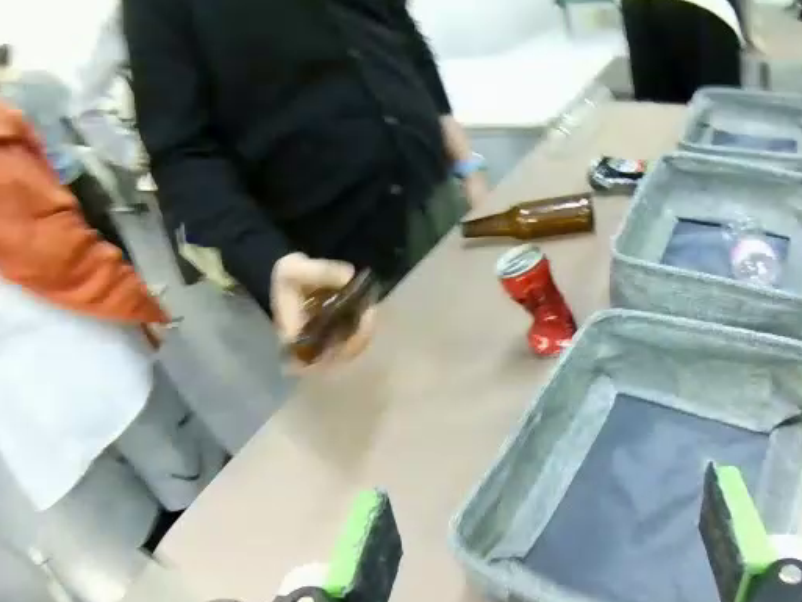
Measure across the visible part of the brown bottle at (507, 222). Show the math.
Physical size ≈ 18.8 cm
Opposite edges: (461, 229), (591, 211)
Size in the image = √((591 - 461)² + (229 - 211)²) = 131 px
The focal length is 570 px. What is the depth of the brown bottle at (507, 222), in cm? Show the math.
Distance from the camera = focal length × physical size / size in the image = 570 × 18.8 / 131 = 81.8 cm
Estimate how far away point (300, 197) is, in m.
0.728
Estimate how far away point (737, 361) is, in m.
0.469
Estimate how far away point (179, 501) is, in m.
1.012
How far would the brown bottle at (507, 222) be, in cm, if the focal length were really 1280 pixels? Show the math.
Distance from the camera = focal length × physical size / size in the image = 1280 × 18.8 / 131 = 183.7 cm
